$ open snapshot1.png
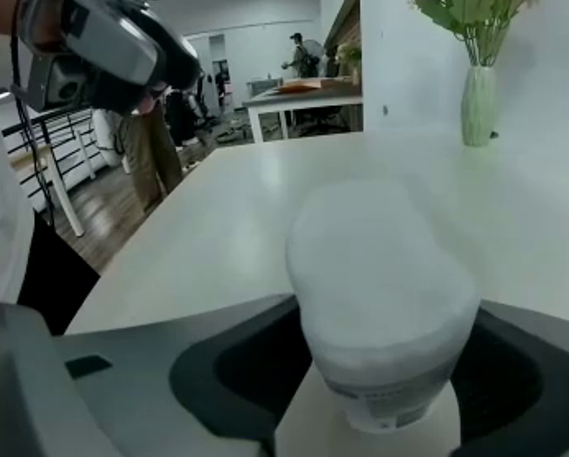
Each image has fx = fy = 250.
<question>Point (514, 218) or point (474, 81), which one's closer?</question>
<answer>point (514, 218)</answer>
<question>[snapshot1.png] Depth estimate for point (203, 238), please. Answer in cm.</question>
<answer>24.2</answer>
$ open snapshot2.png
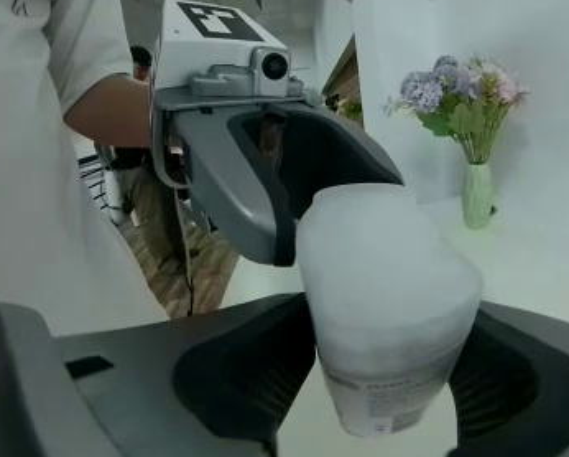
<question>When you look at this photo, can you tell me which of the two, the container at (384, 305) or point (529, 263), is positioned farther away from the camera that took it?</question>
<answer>point (529, 263)</answer>
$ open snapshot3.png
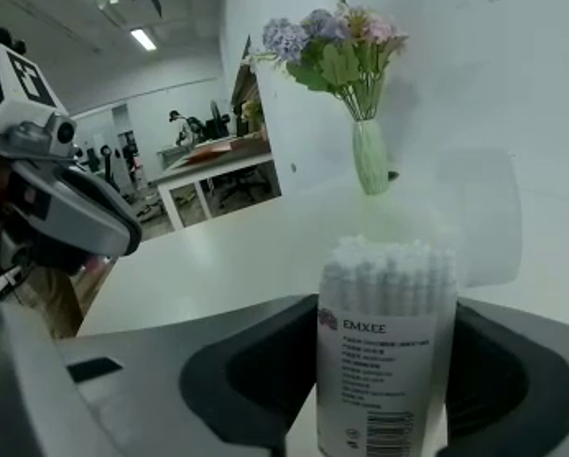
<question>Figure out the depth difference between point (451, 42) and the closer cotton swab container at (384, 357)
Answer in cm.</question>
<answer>18.3</answer>
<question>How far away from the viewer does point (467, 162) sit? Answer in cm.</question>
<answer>31.6</answer>
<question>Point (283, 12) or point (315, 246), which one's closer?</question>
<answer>point (315, 246)</answer>
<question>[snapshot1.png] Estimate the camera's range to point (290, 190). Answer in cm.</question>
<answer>28.9</answer>
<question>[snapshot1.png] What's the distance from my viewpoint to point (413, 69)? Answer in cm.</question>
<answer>56.3</answer>
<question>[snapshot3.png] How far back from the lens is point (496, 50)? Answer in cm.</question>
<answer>19.3</answer>
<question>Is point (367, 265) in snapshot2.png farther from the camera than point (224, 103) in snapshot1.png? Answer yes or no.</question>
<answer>No</answer>
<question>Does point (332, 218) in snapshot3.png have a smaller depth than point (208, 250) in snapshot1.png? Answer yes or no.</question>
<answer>No</answer>
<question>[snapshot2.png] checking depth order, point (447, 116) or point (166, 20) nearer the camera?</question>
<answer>point (166, 20)</answer>
